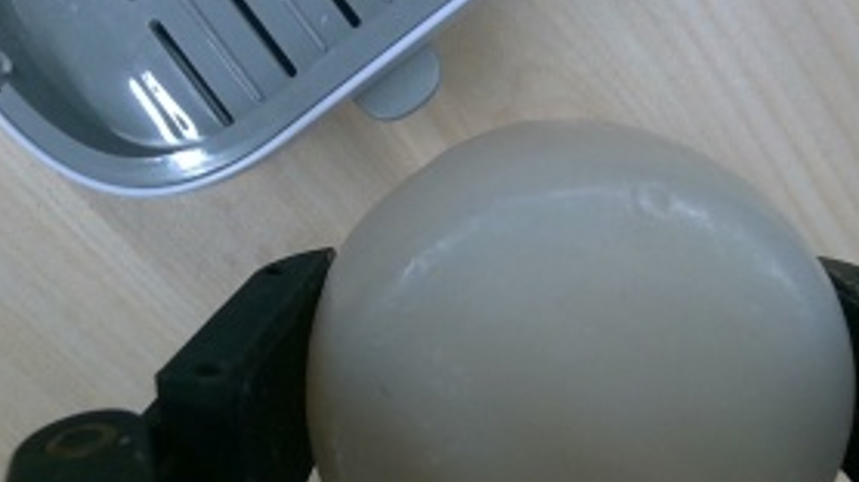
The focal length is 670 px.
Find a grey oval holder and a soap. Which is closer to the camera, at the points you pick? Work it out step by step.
Grey oval holder: pixel (174, 13), depth ≈ 15.3 cm
Soap: pixel (582, 359), depth ≈ 7.3 cm
Compare the depths: 7.3 < 15.3
Closer: soap
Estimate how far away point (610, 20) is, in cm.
18.3
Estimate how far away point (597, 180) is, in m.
0.07
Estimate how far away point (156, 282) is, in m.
0.18
